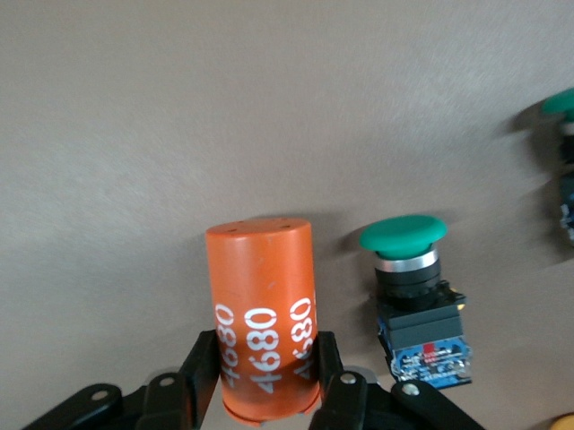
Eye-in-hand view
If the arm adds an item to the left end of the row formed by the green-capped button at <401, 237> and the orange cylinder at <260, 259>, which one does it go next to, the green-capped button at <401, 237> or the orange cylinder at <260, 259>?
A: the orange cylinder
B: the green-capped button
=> A
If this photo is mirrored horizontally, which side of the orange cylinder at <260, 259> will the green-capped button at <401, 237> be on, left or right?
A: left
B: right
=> A
